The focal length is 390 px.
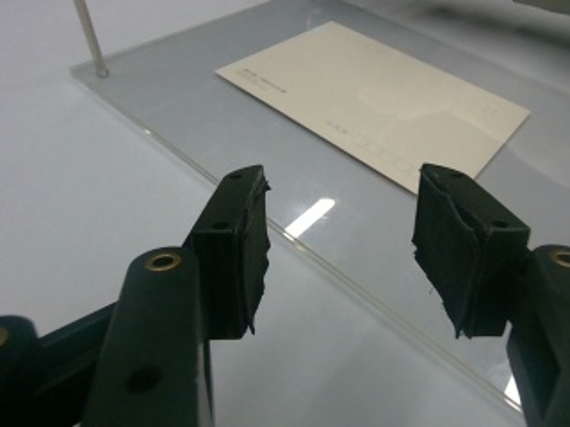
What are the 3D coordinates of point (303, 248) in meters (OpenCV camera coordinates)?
(0.009, 0.016, 0.180)

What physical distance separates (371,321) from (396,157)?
107mm

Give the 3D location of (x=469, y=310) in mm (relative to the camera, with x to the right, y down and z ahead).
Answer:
(40, 21, 81)

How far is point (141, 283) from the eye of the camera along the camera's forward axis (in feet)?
0.235

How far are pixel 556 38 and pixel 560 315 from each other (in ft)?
1.360

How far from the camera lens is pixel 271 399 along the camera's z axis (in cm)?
13.7

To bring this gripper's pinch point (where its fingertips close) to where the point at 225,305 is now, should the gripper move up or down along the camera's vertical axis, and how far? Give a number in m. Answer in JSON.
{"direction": "down", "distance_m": 0.024}

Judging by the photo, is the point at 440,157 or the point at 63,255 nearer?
the point at 63,255

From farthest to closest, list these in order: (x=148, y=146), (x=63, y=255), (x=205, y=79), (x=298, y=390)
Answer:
1. (x=205, y=79)
2. (x=148, y=146)
3. (x=63, y=255)
4. (x=298, y=390)

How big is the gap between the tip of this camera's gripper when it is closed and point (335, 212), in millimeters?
89

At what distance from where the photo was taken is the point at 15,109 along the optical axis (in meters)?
0.242

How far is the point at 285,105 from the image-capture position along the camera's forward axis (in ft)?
0.829

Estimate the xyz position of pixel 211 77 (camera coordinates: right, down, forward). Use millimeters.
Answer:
(-51, -95, 275)

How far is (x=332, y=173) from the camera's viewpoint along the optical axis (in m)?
0.214

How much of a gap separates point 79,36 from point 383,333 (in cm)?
31.0

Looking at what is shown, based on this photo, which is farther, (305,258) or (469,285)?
(305,258)

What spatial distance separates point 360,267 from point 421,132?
0.115 meters

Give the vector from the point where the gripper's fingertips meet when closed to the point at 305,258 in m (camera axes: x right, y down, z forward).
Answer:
(-0.004, 0.025, 0.070)

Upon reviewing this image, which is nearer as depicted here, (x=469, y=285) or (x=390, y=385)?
(x=469, y=285)

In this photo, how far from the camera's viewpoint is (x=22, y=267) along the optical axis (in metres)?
0.170

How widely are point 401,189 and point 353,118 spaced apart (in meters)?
0.065

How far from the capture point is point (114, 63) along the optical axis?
283mm

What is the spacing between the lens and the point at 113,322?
63 mm

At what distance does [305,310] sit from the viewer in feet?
0.525

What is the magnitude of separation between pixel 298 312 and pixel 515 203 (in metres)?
0.138

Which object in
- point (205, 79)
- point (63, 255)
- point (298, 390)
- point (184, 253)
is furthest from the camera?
point (205, 79)

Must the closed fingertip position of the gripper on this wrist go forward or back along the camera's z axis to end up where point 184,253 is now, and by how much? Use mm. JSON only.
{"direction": "back", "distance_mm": 27}
